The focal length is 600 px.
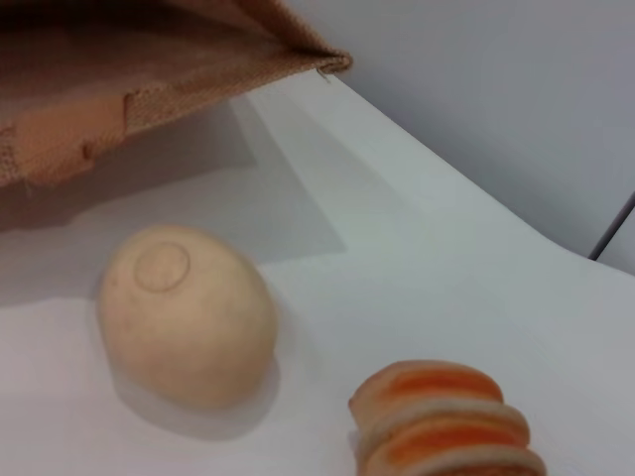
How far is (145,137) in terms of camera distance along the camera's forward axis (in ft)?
1.255

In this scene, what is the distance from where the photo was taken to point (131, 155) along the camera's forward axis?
367 mm

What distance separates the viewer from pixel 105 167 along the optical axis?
0.354 m

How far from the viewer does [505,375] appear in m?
0.302

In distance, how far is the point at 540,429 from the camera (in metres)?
0.283
